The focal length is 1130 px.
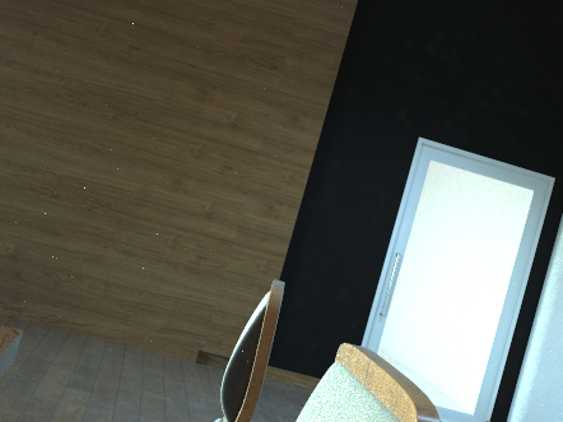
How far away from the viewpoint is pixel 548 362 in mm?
8592

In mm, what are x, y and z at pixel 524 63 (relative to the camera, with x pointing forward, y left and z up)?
(9090, -1986, 1212)

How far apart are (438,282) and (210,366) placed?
6.34 feet

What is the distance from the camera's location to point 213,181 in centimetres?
874

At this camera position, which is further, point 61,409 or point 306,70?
point 306,70

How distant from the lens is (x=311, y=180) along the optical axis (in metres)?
8.92

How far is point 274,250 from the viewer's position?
880 cm

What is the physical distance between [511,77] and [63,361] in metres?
4.22

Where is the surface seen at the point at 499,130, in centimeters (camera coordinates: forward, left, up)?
(908, -178, 66)

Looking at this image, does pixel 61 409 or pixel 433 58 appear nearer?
pixel 61 409

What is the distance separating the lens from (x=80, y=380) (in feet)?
22.4

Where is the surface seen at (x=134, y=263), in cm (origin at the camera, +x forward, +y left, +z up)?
(869, 110, -39)

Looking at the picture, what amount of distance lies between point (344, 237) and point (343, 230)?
0.06 meters

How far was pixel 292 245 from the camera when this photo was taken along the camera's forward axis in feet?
29.3

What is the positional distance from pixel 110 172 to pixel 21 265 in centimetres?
94

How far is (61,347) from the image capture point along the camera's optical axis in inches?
309

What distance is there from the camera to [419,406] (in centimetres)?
85

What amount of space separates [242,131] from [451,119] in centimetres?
170

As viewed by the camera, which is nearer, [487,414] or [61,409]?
[61,409]

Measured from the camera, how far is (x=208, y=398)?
734 cm

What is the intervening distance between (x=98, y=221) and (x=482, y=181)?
305 centimetres
